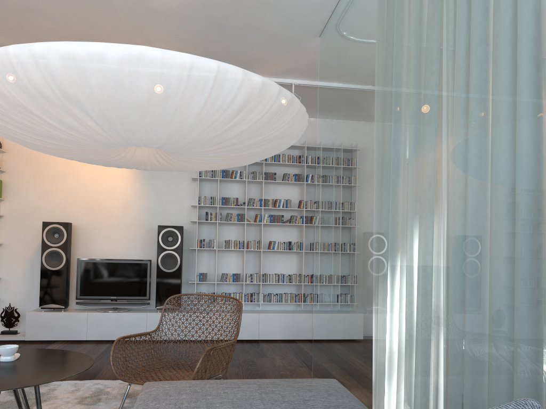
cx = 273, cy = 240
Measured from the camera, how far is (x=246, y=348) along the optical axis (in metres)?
5.10

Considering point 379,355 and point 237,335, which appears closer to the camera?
point 379,355

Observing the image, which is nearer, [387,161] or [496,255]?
[496,255]

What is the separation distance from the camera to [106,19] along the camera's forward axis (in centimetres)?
361

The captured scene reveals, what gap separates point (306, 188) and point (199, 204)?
1396 millimetres

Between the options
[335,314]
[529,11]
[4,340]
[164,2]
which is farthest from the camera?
[4,340]

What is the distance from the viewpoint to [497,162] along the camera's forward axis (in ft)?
4.74

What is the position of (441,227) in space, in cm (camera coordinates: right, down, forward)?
(63, -5, 178)

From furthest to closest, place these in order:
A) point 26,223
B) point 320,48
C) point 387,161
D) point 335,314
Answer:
point 26,223 → point 320,48 → point 335,314 → point 387,161

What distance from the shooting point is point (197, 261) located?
19.0 feet

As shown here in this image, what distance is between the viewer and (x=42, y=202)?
218 inches

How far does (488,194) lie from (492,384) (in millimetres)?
590

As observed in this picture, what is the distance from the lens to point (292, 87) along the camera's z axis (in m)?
4.95

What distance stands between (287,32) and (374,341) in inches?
101

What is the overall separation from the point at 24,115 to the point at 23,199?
14.3 feet

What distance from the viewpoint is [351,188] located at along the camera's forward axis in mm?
2863

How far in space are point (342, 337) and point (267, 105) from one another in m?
1.72

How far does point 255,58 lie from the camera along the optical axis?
4.26m

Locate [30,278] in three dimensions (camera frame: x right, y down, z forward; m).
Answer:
(-2.83, 0.45, 5.50)

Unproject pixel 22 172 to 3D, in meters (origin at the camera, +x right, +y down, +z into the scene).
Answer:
(-2.93, -0.79, 5.51)

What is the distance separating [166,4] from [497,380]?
3205 millimetres

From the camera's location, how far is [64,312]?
5.22 meters
